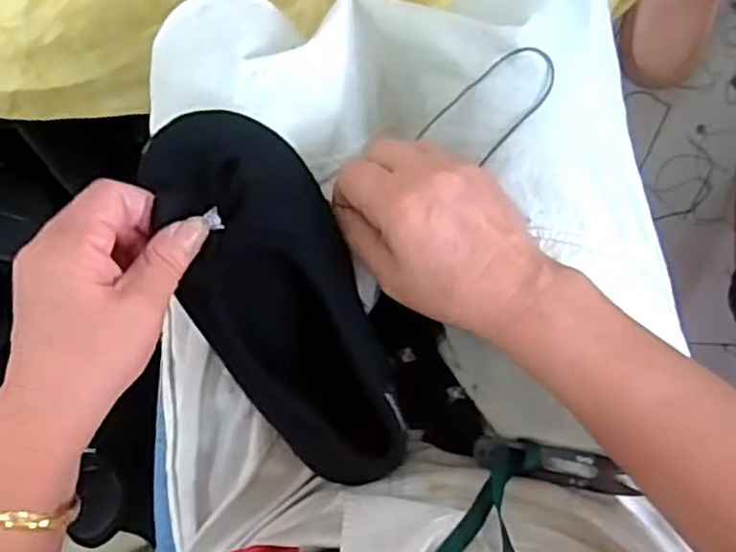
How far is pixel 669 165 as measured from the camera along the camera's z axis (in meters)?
0.840

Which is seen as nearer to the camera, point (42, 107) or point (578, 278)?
point (578, 278)

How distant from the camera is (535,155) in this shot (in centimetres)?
39.2

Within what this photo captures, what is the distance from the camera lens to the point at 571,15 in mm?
392

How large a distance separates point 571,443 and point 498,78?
21.6 cm

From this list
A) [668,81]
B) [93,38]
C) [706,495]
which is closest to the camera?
[706,495]

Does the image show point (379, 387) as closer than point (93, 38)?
Yes

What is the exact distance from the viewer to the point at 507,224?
36.3 cm

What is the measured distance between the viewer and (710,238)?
0.854 m

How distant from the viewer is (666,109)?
0.825 meters

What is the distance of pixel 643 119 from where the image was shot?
83.3 centimetres

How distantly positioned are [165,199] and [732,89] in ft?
2.331

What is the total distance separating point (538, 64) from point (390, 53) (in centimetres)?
10.4

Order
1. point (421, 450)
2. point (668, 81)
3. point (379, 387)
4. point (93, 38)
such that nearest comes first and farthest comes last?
point (379, 387) < point (421, 450) < point (93, 38) < point (668, 81)

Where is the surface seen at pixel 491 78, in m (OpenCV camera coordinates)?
(0.070, -0.112, 0.398)

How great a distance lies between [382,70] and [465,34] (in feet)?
0.239

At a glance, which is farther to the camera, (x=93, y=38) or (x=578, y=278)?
(x=93, y=38)

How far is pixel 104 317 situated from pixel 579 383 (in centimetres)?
22.3

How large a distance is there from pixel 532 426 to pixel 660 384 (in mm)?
107

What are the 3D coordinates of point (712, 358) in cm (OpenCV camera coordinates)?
(43.0, 10.4, 87.6)

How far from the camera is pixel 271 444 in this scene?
0.430 meters

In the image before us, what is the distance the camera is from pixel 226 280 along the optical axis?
0.373 metres

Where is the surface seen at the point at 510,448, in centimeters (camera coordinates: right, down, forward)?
(8.3, 10.0, 40.9)
